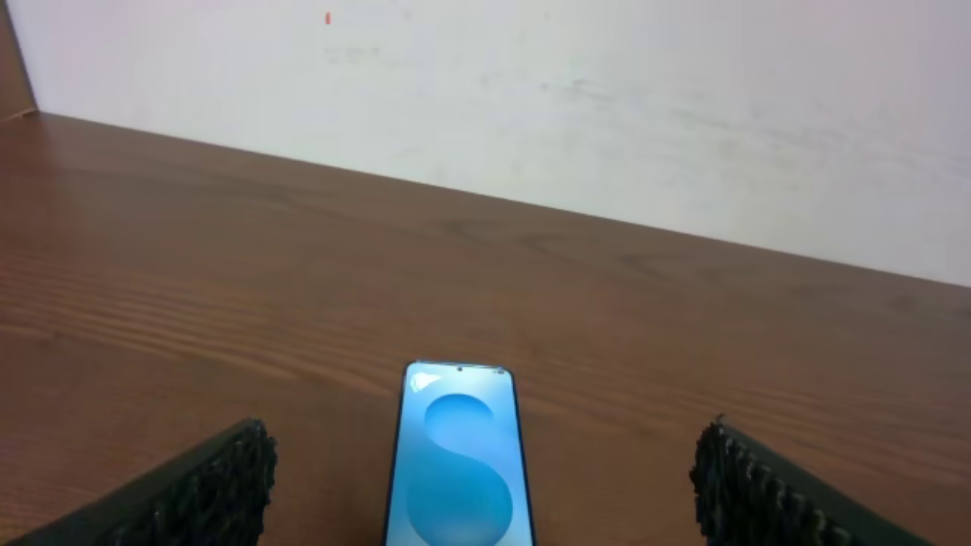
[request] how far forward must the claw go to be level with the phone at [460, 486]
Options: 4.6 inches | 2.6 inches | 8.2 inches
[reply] 4.6 inches
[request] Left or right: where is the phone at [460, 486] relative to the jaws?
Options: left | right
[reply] left
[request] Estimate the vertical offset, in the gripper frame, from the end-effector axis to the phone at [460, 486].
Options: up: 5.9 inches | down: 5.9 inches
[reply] down: 5.9 inches
